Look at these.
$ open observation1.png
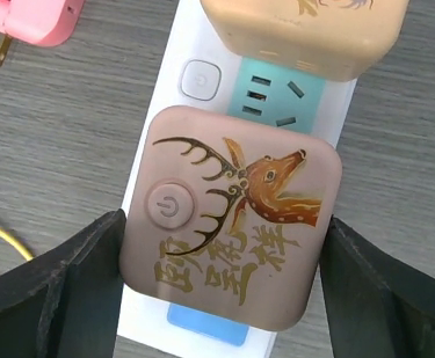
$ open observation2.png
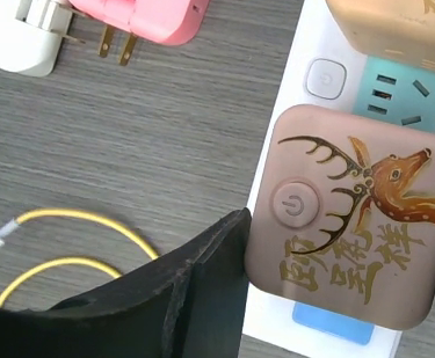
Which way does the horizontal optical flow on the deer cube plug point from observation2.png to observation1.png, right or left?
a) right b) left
b)

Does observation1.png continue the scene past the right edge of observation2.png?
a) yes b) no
a)

